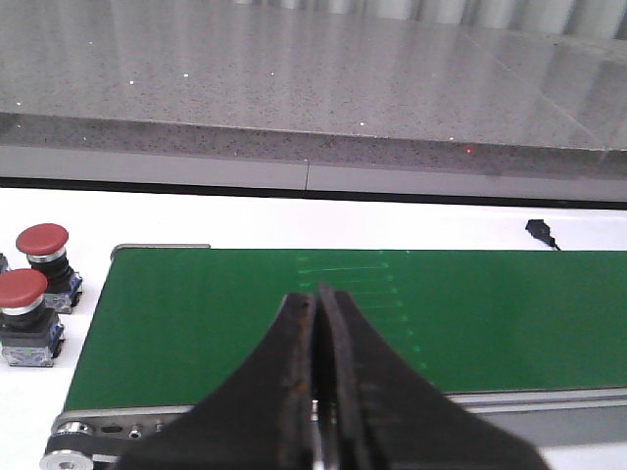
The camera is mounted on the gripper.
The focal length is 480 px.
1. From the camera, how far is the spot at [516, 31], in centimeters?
I'd estimate 111.2 cm.
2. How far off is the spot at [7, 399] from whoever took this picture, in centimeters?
Depth: 35.6 cm.
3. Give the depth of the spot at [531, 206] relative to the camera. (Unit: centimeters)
Looks like 66.3 cm.
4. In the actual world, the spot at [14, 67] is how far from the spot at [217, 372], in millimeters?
That's roughly 536 mm.
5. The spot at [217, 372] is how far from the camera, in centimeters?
It's about 31.3 cm away.
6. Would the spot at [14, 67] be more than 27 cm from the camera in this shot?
Yes.
